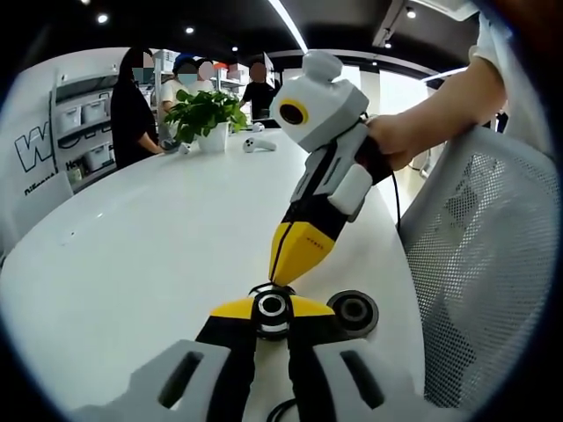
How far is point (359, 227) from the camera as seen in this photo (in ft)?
0.77

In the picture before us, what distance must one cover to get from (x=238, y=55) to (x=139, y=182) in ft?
16.70

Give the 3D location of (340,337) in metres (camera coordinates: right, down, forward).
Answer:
(0.026, 0.051, 0.061)

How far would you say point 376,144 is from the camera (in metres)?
0.13

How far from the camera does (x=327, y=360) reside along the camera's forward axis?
48 mm

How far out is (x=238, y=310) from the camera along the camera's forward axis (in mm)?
89

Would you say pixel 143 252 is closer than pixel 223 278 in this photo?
No

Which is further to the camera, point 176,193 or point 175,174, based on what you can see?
point 175,174

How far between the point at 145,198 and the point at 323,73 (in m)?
0.42

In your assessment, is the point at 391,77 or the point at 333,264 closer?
the point at 333,264

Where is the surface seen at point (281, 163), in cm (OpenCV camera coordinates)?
(1.0, -14.6, 52.0)

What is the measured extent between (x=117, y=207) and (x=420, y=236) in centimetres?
58.1

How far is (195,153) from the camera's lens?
2.563 ft

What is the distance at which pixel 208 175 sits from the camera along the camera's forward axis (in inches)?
17.84

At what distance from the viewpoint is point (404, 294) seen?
0.13 meters

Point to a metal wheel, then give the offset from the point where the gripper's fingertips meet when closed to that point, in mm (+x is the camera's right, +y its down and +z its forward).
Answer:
(271,304), offset (-8, 10, 13)

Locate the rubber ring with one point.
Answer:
(261,288)

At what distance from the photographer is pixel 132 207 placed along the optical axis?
31.6cm

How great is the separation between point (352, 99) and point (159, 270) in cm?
25.0
